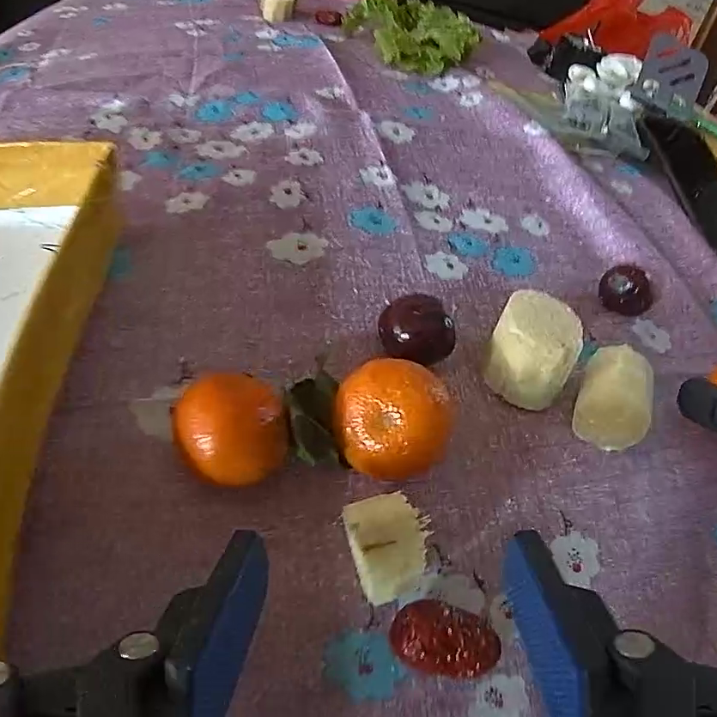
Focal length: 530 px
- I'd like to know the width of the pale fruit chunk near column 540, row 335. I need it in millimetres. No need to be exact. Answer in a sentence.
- A gripper closing on the pale fruit chunk near column 540, row 335 needs an opening of about 32 mm.
